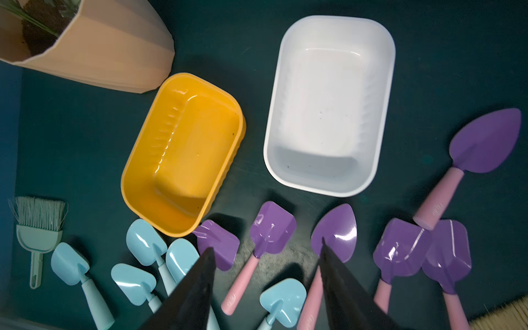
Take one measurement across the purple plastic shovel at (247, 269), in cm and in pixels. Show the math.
Actual span: about 19.8 cm
Endpoints: (223, 311), (283, 209)
Span in the image = sqrt((283 - 223)^2 + (311 - 209)^2) = 118 px
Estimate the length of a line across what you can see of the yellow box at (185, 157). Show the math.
Actual span: about 16.9 cm
Endpoints: (138, 135), (225, 176)
Span in the image = sqrt((225 - 138)^2 + (176 - 135)^2) = 96 px
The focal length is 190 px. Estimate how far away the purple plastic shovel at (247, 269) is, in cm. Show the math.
Distance from the camera = focal length * actual span / span in the image = 190 * 19.8 / 118 = 31.9 cm
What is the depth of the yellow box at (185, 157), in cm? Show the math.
Distance from the camera = focal length * actual span / span in the image = 190 * 16.9 / 96 = 33.4 cm
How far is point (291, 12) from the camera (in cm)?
34.7
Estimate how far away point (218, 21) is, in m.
0.369
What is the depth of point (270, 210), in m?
0.331
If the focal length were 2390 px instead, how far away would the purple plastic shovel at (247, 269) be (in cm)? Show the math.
Distance from the camera = focal length * actual span / span in the image = 2390 * 19.8 / 118 = 401.0 cm
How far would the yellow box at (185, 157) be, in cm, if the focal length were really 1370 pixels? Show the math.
Distance from the camera = focal length * actual span / span in the image = 1370 * 16.9 / 96 = 241.2 cm
